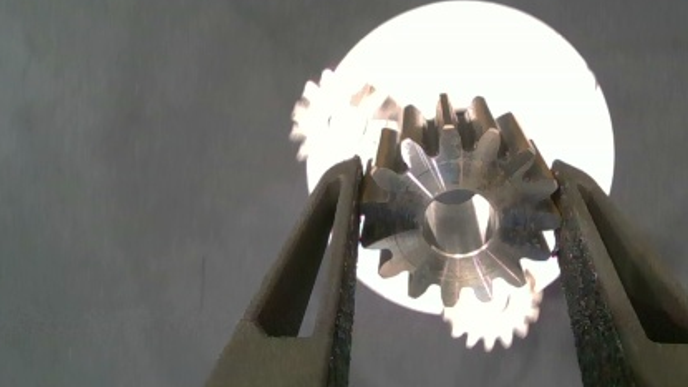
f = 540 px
Q: Depth of the spot at (600, 299) from the viewer, in inches? Reply in plain English.
A: The distance between the camera and the spot at (600, 299) comes out to 3.3 inches.
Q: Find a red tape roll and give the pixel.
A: I don't see a red tape roll.
Q: i need the depth for the spot at (642, 366)
Use inches. Reply in plain English.
A: The photo places the spot at (642, 366) at a depth of 2.7 inches.
Q: Give a pixel on a smaller gear, and its distance along the optical axis in inches.
A: (458, 215), 4.4 inches
